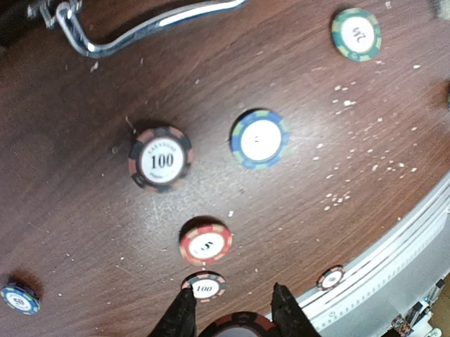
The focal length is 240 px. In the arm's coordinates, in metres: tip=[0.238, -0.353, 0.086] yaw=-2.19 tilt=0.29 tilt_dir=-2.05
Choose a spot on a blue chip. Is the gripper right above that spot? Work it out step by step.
Blue chip: at (260, 136)
Going straight down, the gripper lands at: (233, 298)
Offset right in the image: about 0.039 m
Offset up in the image: about 0.051 m
Image right, in the arm's axes = (cos(yaw), sin(yaw)) = (cos(-2.19), sin(-2.19)) = (-0.580, -0.814)
Image up, in the arm's axes = (-sin(yaw), cos(yaw)) = (0.814, -0.580)
Move = offset right * image right + offset up * image up = 0.039 * (-0.580, -0.814) + 0.051 * (0.814, -0.580) = (0.019, -0.061) m
Target = tip + move = (0.238, -0.353) + (0.019, -0.061) = (0.257, -0.414) m
Distance to move = sqrt(0.019^2 + (-0.061)^2) = 0.064 m
Lined up (within 0.02 m)? 0.064 >= 0.02, so no
